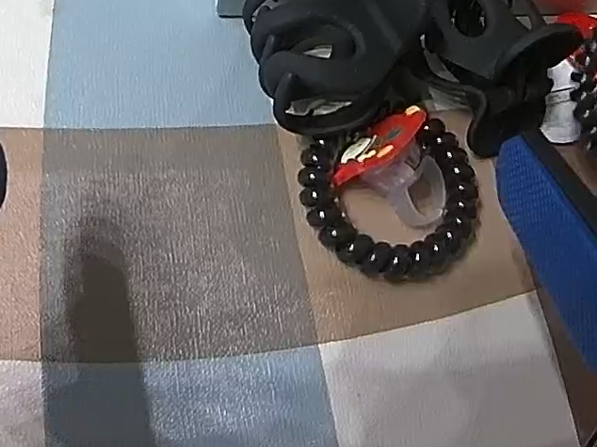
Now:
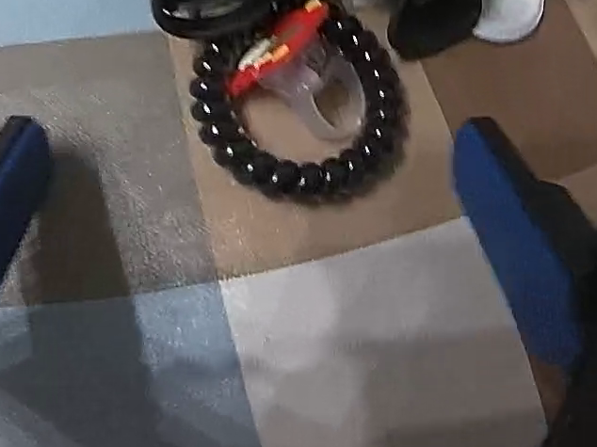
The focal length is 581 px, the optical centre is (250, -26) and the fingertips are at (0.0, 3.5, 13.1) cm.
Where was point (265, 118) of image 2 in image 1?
[363, 206]
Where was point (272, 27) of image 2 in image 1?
[373, 128]
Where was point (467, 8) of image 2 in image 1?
[535, 115]
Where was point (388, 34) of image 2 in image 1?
[467, 136]
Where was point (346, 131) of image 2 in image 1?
[431, 219]
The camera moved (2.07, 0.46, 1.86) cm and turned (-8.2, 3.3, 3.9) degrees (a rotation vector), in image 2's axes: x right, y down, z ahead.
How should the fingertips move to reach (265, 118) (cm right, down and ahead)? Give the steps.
Same point in image 1: (363, 206)
Lens distortion: too large to triangulate
Depth: about 13.3 cm
Right of the camera = (x - centre x) * depth / focal length = (265 - 250) * 13.3 / 581 = 0.3 cm
Down from the camera = (y - centre y) * depth / focal length = (118 - (-26)) * 13.3 / 581 = 3.3 cm
From the fingertips = (right, down, depth) - fingertips = (0.3, 3.3, 13.3) - (0.0, 3.5, 13.1) = (0.3, -0.2, 0.2) cm
Between the fingers? yes
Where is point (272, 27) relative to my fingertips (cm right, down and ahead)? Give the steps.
Same point in image 1: (373, 128)
Lens distortion: too large to triangulate
Depth: about 13.3 cm
Right of the camera = (x - centre x) * depth / focal length = (272 - 250) * 13.3 / 581 = 0.5 cm
Down from the camera = (y - centre y) * depth / focal length = (27 - (-26)) * 13.3 / 581 = 1.2 cm
From the fingertips = (right, down, depth) - fingertips = (0.5, 1.2, 13.3) - (0.0, 3.5, 13.1) = (0.5, -2.3, 0.2) cm
Between the fingers? no
